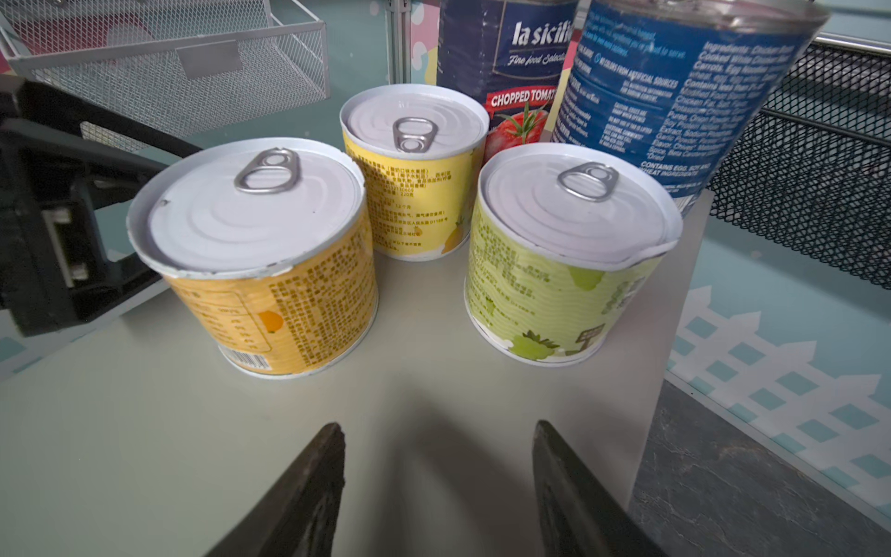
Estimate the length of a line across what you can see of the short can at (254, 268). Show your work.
True size ≈ 9.1 cm
Edges: (236, 142), (270, 378)
Size in pixels = √((270 − 236)² + (378 − 142)²) = 238 px
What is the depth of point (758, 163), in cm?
22.6
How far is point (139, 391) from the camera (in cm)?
12.3
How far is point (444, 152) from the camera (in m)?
0.136
